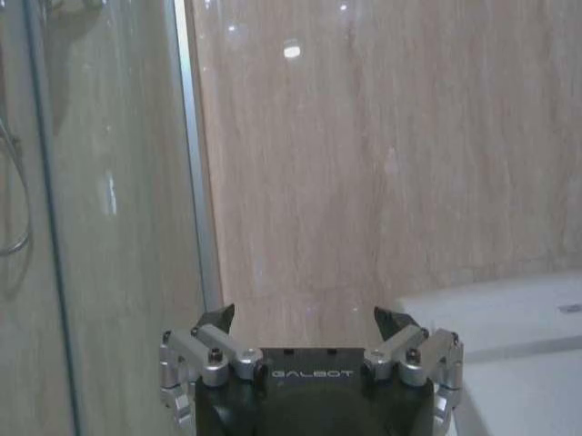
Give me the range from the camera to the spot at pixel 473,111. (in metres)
about 0.543 meters
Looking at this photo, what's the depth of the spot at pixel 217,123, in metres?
about 0.584 meters
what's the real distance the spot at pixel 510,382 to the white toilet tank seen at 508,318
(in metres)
about 0.062 meters
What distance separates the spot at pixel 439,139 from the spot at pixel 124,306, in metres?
about 0.661 meters
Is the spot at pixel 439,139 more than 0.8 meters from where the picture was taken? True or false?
false
